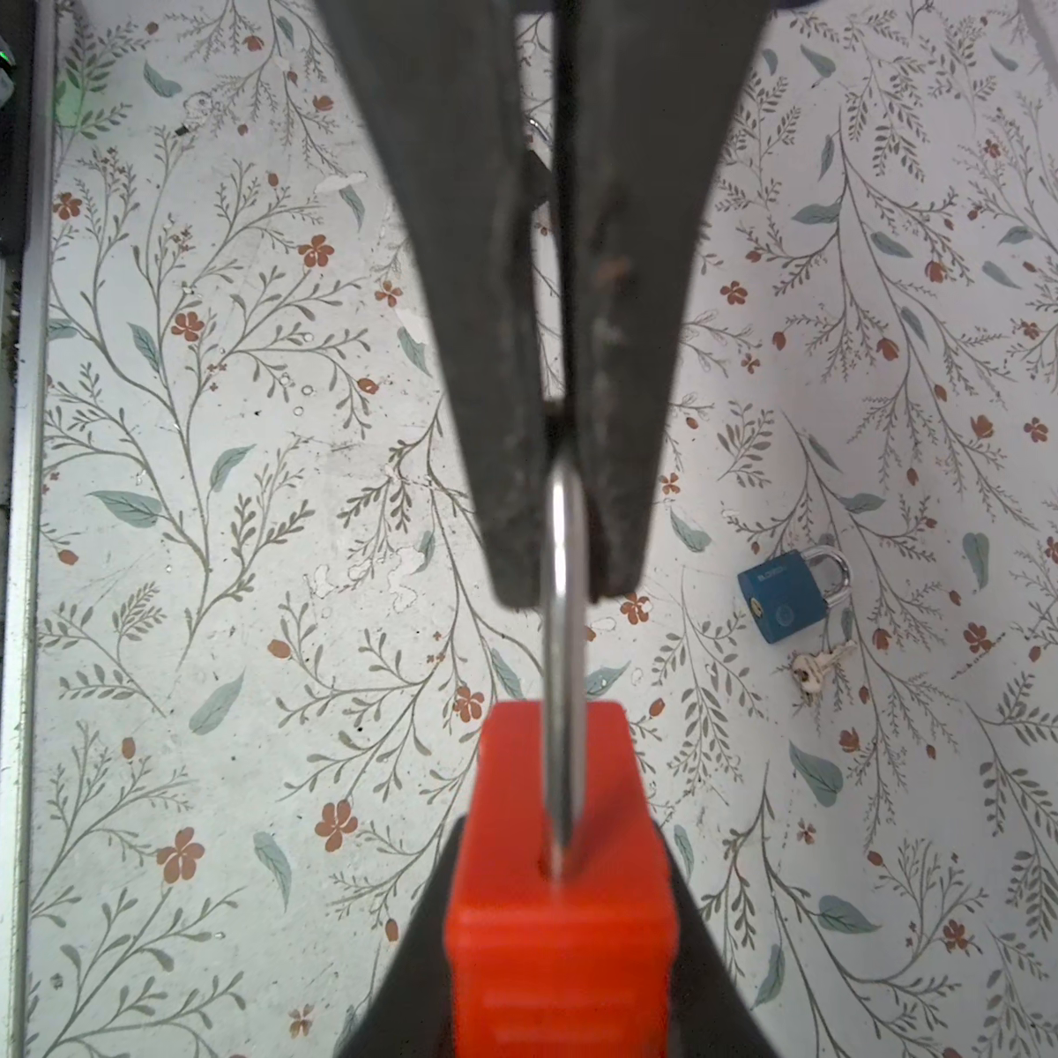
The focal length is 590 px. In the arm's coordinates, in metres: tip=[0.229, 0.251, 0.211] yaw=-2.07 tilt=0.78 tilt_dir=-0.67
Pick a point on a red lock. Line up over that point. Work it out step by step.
Red lock: at (558, 962)
Spot straight below the gripper: (554, 850)
Offset right in the image ≈ -0.006 m
Offset up in the image ≈ -0.002 m
Image right, in the arm's axes = (cos(yaw), sin(yaw)) = (cos(-2.07), sin(-2.07)) = (-0.479, -0.878)
Image up, in the arm's axes = (-sin(yaw), cos(yaw)) = (0.878, -0.479)
Move = offset right * image right + offset up * image up = -0.006 * (-0.479, -0.878) + (-0.002) * (0.878, -0.479) = (0.001, 0.006) m
Goal = tip + move = (0.229, 0.251) + (0.001, 0.006) = (0.230, 0.257) m
Length of the move = sqrt(0.001^2 + 0.006^2) = 0.006 m
Lined up to begin with (within 0.02 m)? 0.006 < 0.02, so yes
